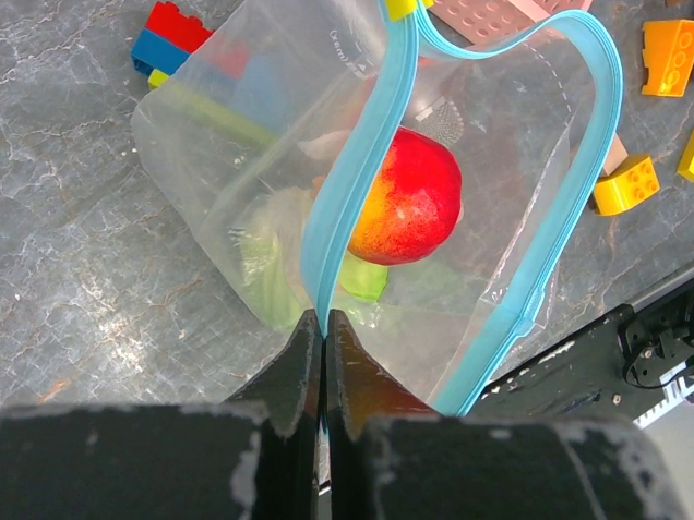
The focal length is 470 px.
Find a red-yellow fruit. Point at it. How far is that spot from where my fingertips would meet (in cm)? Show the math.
Where the fingertips would meet: at (325, 319), depth ≈ 14.9 cm
Red-yellow fruit: at (408, 198), depth ≈ 22.2 cm
Forward = object depth - fingertip depth = 22.2 - 14.9 = 7.3 cm
Right of the fingertips ≈ 3.8 cm
Down from the fingertips ≈ -4.7 cm
Distance = sqrt(forward^2 + right^2 + down^2) = sqrt(7.3^2 + 3.8^2 + (-4.7)^2) = 9.5 cm
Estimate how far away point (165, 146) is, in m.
0.315
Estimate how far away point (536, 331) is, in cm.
43.3
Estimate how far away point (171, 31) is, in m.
0.292
